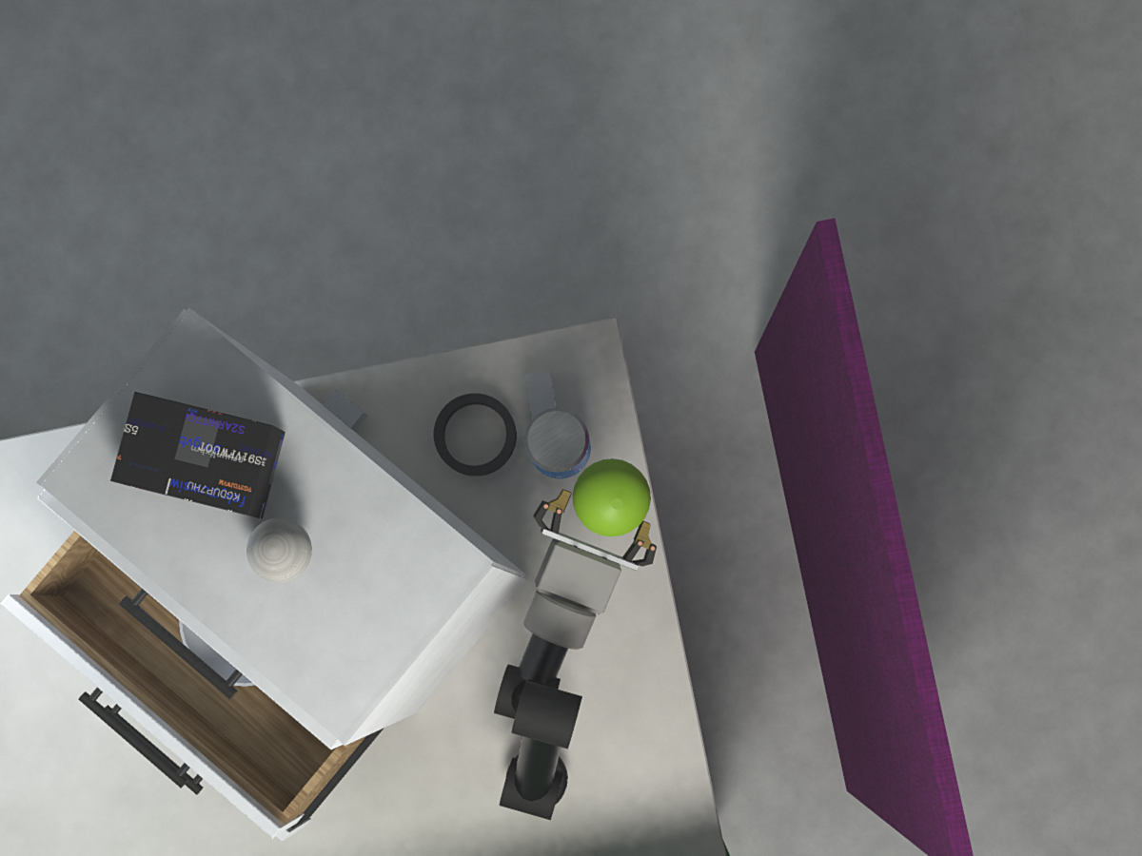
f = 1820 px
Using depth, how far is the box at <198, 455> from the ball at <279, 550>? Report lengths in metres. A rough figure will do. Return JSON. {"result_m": 0.1}
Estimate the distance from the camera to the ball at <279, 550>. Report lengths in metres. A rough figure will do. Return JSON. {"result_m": 1.6}
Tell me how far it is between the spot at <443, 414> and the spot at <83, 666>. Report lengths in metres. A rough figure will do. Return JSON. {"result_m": 0.6}
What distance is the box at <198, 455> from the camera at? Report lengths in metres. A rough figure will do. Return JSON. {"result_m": 1.6}
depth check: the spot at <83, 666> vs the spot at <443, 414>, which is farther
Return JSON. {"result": "spot at <443, 414>"}
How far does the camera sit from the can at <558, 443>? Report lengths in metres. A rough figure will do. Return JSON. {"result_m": 2.1}
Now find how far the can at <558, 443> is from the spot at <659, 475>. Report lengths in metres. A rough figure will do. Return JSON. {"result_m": 0.8}
